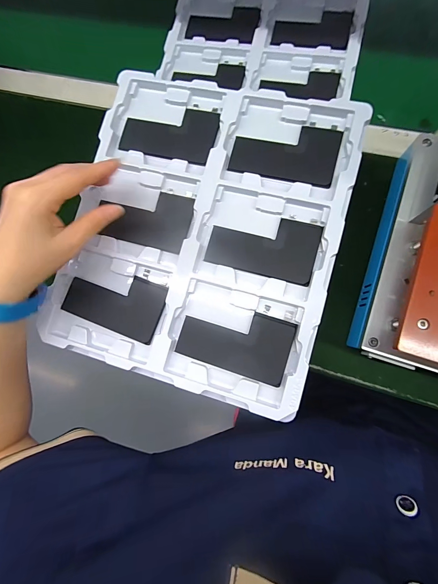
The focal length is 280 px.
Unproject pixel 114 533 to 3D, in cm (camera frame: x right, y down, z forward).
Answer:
(-7.2, 16.6, 19.0)

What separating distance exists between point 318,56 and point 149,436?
2.949 feet

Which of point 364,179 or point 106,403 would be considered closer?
point 364,179

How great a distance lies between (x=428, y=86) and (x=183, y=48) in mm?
352

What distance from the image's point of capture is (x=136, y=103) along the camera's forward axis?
319mm

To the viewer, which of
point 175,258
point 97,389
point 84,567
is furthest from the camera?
point 97,389

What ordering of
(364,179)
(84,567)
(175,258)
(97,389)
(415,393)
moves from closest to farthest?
(84,567)
(175,258)
(415,393)
(364,179)
(97,389)

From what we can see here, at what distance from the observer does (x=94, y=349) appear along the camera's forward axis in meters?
0.285

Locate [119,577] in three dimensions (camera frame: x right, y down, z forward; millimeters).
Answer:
(-59, 170, 164)

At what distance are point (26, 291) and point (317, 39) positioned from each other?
50.1 centimetres

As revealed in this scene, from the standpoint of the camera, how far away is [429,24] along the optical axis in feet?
1.280

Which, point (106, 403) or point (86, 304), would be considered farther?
point (106, 403)

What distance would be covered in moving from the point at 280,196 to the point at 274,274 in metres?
0.079

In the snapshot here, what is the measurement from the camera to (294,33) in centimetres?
40.1

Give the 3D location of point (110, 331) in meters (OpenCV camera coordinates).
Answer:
(-0.115, 0.042, 0.294)

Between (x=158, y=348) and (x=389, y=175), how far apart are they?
1.182ft

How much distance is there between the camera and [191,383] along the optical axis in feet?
0.878

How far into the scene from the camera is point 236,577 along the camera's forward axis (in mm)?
141

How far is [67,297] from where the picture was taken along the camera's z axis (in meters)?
0.302

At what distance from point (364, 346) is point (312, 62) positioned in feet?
1.293

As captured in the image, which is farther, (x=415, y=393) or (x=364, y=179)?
(x=364, y=179)

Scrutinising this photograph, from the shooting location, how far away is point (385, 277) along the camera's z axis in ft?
0.969

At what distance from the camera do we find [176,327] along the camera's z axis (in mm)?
285
